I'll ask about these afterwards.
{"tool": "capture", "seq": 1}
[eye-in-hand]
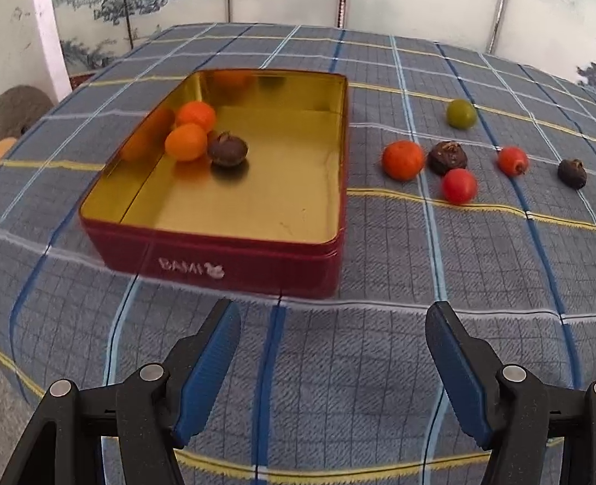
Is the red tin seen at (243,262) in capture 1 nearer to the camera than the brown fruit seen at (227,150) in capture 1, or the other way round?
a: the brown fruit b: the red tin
b

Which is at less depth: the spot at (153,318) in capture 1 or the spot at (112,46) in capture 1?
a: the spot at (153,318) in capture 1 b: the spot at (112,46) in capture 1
a

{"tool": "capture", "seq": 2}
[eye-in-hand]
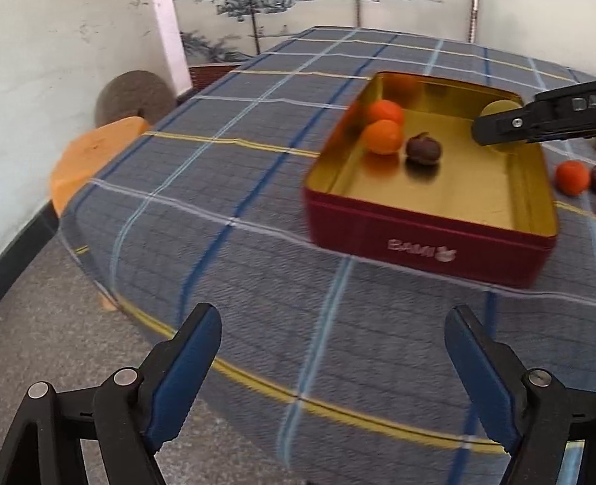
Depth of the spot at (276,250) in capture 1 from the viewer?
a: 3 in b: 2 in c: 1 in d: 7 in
d

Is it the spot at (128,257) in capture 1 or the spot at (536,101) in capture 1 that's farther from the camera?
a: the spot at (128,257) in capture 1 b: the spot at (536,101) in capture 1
b

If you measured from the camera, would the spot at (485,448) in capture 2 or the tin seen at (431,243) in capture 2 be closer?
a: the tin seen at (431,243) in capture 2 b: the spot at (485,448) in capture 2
b

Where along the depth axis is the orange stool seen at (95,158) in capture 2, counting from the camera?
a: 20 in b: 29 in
b

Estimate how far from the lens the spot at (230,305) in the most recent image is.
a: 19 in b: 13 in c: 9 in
c

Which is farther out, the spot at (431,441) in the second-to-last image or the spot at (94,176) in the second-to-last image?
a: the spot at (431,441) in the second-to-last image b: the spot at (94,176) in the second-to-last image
b

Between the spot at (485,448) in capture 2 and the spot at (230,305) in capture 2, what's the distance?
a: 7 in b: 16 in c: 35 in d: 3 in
a

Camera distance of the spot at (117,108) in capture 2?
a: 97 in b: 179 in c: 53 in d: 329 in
c

